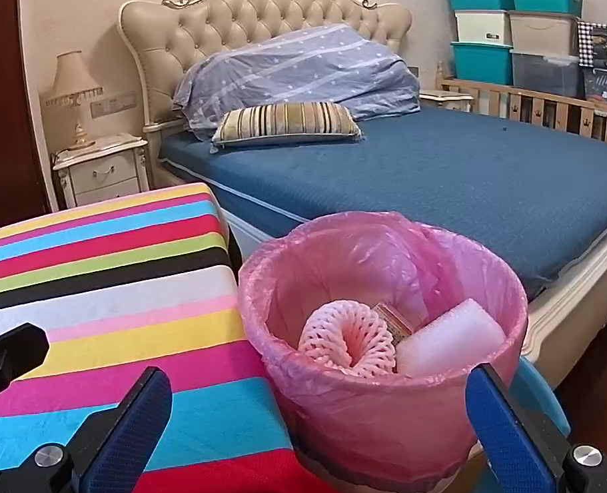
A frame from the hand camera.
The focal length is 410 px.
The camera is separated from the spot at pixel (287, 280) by 38.5 cm.
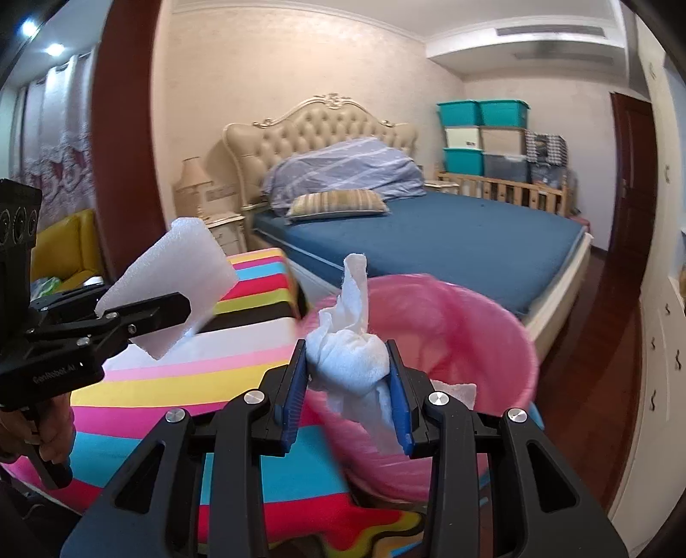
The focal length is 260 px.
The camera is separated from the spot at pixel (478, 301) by 29.8 cm.
